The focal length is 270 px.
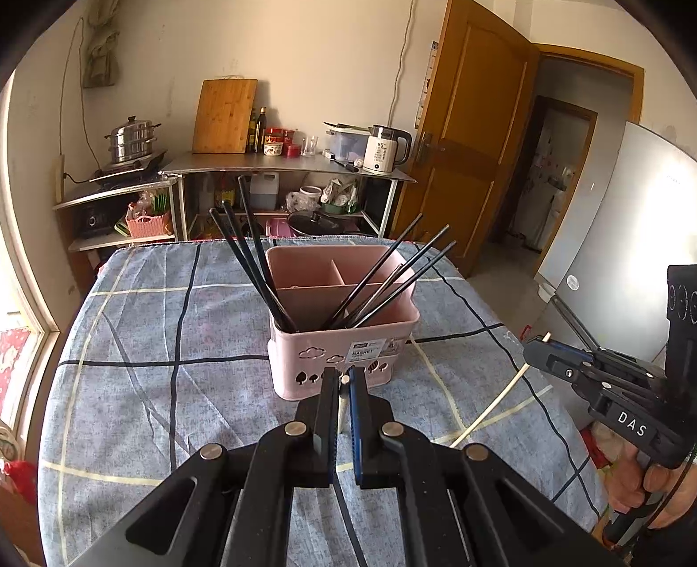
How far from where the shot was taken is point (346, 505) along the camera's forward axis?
19.4 cm

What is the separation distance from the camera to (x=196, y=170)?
0.945 metres

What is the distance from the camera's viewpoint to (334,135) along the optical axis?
1.293m

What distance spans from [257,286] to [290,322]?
5.4 centimetres

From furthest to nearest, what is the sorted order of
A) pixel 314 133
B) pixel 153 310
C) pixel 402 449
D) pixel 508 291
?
pixel 508 291 → pixel 314 133 → pixel 153 310 → pixel 402 449

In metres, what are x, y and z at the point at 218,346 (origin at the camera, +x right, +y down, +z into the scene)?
(-0.168, 0.079, 0.316)

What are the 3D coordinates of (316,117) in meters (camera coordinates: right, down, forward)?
(-0.181, -0.966, 1.360)

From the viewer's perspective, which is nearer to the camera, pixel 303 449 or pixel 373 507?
pixel 303 449

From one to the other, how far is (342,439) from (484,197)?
179.8 centimetres

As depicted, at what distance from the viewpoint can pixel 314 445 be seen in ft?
0.236

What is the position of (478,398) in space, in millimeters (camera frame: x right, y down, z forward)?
(179, 154, 318)

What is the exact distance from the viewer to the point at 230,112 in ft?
3.757

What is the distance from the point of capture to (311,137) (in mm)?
1377

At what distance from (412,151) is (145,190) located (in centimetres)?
132.4

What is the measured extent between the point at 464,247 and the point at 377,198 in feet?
2.537

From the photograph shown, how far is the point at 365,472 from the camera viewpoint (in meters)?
0.062

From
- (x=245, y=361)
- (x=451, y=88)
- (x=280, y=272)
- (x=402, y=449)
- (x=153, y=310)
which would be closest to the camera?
(x=402, y=449)

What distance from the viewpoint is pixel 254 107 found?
1.221 m

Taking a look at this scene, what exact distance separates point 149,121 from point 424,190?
1.520 m

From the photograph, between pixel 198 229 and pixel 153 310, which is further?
pixel 198 229

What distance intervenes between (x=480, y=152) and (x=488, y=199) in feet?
1.181

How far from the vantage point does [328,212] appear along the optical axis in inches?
60.77
